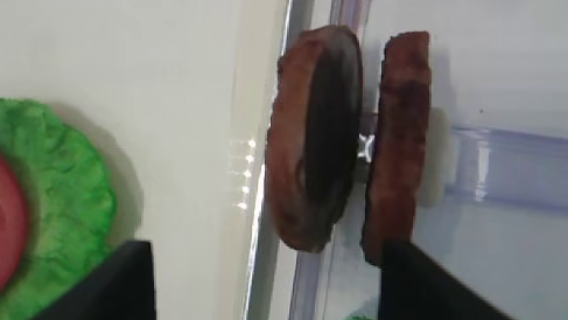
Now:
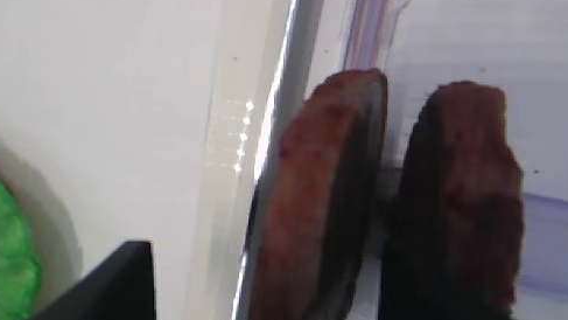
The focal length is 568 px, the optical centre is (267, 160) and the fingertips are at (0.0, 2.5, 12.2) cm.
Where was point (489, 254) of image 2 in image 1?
[407, 114]
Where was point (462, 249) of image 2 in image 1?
[391, 116]
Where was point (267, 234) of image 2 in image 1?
[271, 119]
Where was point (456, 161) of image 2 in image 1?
[389, 67]
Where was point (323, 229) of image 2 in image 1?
[305, 113]
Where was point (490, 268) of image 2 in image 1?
[408, 123]
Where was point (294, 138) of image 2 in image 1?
[286, 59]
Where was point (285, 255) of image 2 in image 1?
[282, 130]
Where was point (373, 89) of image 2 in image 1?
[344, 40]
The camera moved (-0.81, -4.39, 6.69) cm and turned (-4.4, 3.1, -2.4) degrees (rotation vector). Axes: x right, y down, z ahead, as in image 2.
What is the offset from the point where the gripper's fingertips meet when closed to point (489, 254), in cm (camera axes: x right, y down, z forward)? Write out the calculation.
Match in image 1: (407, 114)
Lens distortion: small
Without the rotation = (407, 114) rotated by (4.4, -3.1, 2.4) degrees = (379, 76)
Parallax in y = 76 − 254 = -178 px
Pixels from centre = 76 − 160 = -84 px
Depth = (focal length × move down − pixels from centre × move ahead) / parallax = (568 × (-4.39) − (-84) × 6.69) / (-178) = (-2493.52 − (-561.96)) / (-178) = -1931.56 / (-178) = 10.9 cm
Right of the camera = (x − centre x) × depth / focal length = (489 − 267) × 10.9 / 568 = 4.3 cm
Down from the camera = (y − centre y) × depth / focal length = (254 − 160) × 10.9 / 568 = 1.8 cm
From the fingertips = (right, down, depth) − fingertips = (4.3, 1.8, 10.9) − (0.0, 2.5, 12.2) = (4.3, -0.7, -1.3) cm
Would closing now pinch that exact spot? maybe
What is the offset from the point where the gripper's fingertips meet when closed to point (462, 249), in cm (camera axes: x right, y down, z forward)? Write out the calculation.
Match in image 1: (391, 116)
Lens distortion: small
Without the rotation = (391, 116) rotated by (4.4, -3.1, 2.4) degrees = (363, 77)
Parallax in y = 77 − 249 = -172 px
Pixels from centre = 77 − 160 = -83 px
Depth = (focal length × move down − pixels from centre × move ahead) / parallax = (568 × (-4.39) − (-83) × 6.69) / (-172) = (-2493.52 − (-555.27)) / (-172) = -1938.25 / (-172) = 11.3 cm
Right of the camera = (x − centre x) × depth / focal length = (462 − 267) × 11.3 / 568 = 3.9 cm
Down from the camera = (y − centre y) × depth / focal length = (249 − 160) × 11.3 / 568 = 1.8 cm
From the fingertips = (right, down, depth) − fingertips = (3.9, 1.8, 11.3) − (0.0, 2.5, 12.2) = (3.9, -0.7, -0.9) cm
Would closing now pinch that exact spot? maybe
